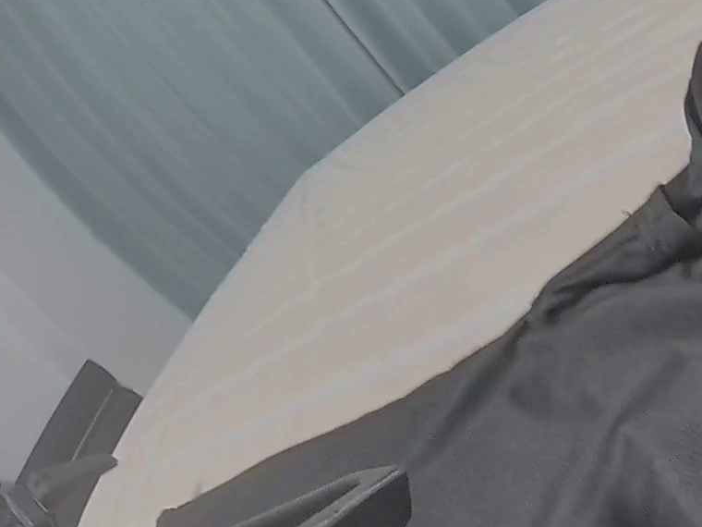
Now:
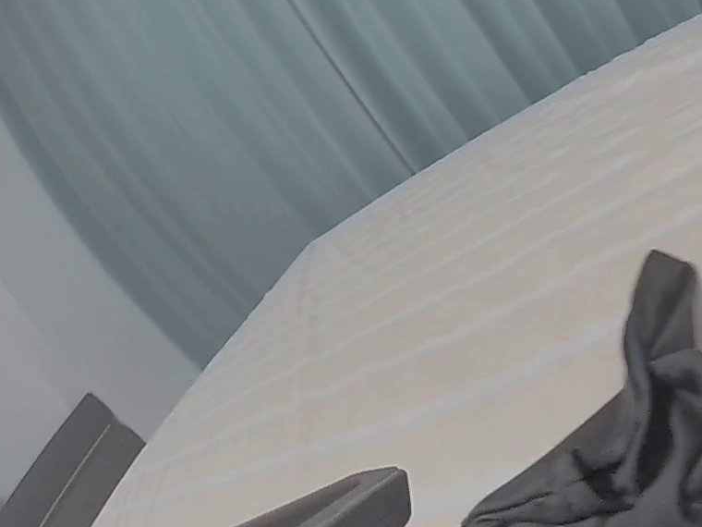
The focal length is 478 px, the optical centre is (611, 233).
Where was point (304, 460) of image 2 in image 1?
[333, 327]
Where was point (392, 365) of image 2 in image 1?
[419, 226]
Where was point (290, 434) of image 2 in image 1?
[313, 313]
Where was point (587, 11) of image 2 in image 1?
out of view
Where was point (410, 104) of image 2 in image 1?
[398, 28]
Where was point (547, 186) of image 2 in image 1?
[560, 61]
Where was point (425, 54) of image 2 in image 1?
out of view
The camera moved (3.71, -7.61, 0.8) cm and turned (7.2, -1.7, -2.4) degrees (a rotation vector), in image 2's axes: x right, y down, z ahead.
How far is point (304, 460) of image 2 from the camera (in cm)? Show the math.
Same point in image 1: (333, 327)
Lens distortion: too large to triangulate
Depth: about 32.0 cm
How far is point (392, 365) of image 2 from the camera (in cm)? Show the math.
Same point in image 1: (419, 226)
Lens distortion: too large to triangulate
Depth: about 37.7 cm
